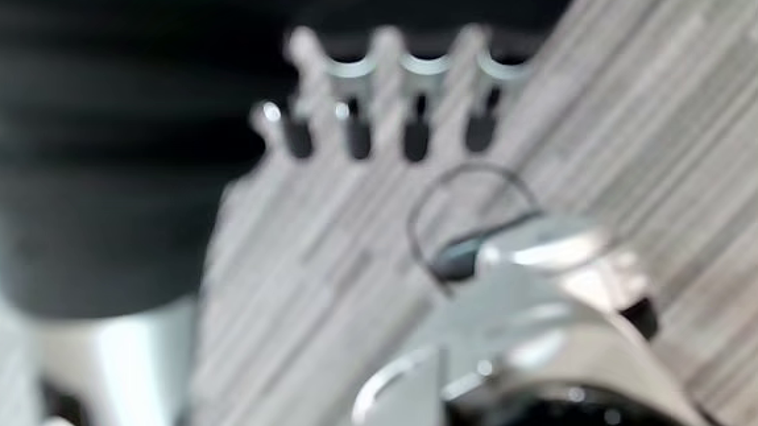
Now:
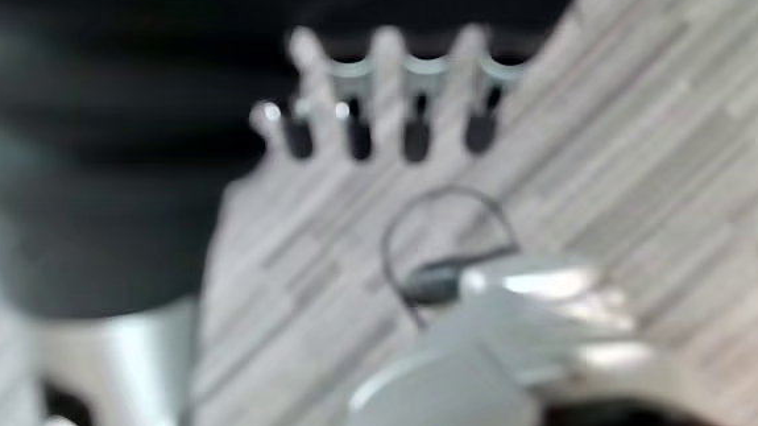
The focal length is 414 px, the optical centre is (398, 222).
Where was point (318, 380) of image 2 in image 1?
[364, 365]
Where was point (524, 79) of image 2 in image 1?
hidden
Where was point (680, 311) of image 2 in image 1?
[732, 257]
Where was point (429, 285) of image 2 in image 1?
[455, 261]
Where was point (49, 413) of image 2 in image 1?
on the gripper
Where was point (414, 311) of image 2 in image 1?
[446, 288]
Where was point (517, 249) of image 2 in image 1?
[541, 213]
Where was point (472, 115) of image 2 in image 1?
on the gripper
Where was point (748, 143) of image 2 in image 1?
out of view
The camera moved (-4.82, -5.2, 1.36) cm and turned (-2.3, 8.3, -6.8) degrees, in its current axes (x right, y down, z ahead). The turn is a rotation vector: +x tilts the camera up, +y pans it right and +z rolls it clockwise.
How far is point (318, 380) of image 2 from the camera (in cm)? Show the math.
Same point in image 1: (364, 365)
Lens distortion: small
With the camera's turn undone = (364, 365) rotated by (2.3, -8.3, 6.8) degrees = (287, 341)
Shift in y = 341 - 380 = -39 px
Pixels from centre = 341 - 222 = 119 px
Depth = (focal length · move down - pixels from centre · move ahead) / shift = (414 · (-5.2) - 119 · 1.36) / (-39) = (-2152.8 - 161.84) / (-39) = -2314.64 / (-39) = 59.3 cm
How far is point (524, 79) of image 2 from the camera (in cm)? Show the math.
Same point in image 1: hidden, so can't triangulate
Estimated depth ≈ 54.0 cm
